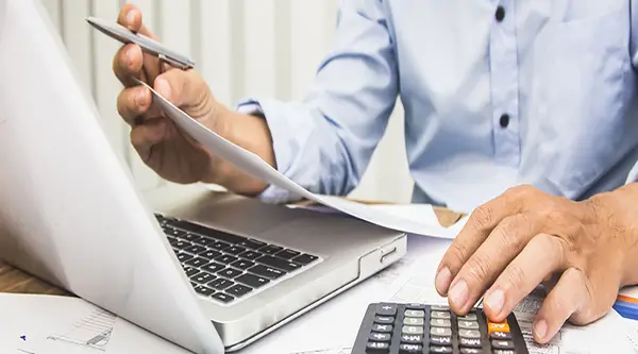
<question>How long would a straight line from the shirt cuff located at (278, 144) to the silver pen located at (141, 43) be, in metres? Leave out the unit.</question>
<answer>0.254</answer>
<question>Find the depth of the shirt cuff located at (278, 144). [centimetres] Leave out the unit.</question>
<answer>111.2</answer>
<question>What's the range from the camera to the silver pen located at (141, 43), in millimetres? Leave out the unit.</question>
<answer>896</answer>
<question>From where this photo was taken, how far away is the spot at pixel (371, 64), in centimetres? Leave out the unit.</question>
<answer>124.5</answer>
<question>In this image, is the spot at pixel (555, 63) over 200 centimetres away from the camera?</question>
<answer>no</answer>
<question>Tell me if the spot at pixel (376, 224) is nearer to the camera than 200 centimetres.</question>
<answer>yes</answer>
